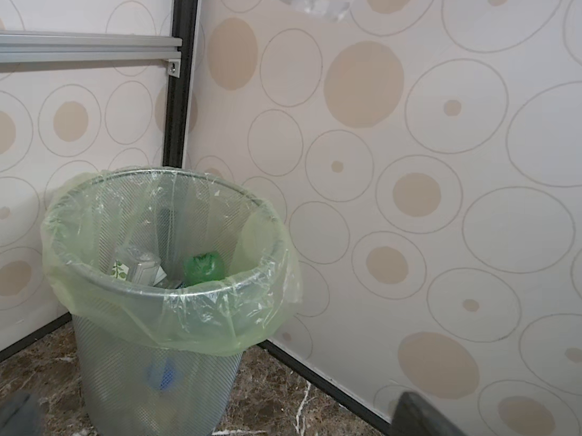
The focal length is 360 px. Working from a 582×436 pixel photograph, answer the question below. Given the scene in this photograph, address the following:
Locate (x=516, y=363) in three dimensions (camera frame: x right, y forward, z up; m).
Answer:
(0.285, 0.546, -0.177)

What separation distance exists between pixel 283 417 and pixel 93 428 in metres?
0.270

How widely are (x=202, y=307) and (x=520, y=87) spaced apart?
0.411m

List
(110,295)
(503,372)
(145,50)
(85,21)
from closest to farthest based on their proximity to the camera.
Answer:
(110,295)
(85,21)
(145,50)
(503,372)

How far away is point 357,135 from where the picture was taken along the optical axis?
541 millimetres

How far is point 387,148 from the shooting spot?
52.9 cm

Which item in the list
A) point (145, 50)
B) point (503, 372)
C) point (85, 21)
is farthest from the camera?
point (503, 372)

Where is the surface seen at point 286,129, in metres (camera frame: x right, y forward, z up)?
(-0.012, 0.586, 0.135)

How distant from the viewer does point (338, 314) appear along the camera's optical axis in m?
0.646

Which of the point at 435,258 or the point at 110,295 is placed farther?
the point at 435,258

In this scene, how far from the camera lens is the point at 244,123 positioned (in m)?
0.616

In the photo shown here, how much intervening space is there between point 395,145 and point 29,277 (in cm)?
59.1

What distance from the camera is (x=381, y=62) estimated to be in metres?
0.499

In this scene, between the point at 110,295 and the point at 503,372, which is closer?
the point at 110,295

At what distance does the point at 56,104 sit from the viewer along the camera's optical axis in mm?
450

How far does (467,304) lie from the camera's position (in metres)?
0.549

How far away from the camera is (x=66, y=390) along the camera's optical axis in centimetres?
46.7

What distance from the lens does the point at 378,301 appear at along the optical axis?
1.990ft

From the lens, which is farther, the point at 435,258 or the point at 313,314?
the point at 313,314

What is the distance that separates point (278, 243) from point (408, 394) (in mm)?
297

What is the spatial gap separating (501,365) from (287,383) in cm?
29.5

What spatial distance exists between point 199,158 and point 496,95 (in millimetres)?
465

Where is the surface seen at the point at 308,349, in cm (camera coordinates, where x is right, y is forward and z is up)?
(2.6, 70.0, -23.2)
